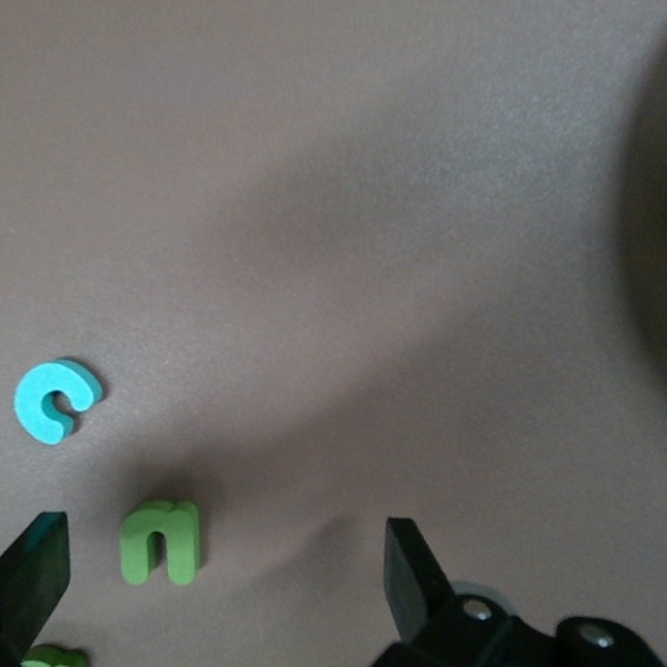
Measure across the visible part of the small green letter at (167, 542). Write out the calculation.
True span ~ 2.4 cm
Edge pixels: (121, 542), (199, 542)
Span in pixels = 199 - 121 = 78 px
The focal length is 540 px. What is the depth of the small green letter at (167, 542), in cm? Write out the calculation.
Depth = focal length * true span / span in pixels = 540 * 2.4 / 78 = 16.6 cm
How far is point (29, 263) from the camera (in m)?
0.17
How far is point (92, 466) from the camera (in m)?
0.17
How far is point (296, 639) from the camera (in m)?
0.17
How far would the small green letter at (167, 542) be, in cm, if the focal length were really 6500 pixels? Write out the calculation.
Depth = focal length * true span / span in pixels = 6500 * 2.4 / 78 = 200.0 cm
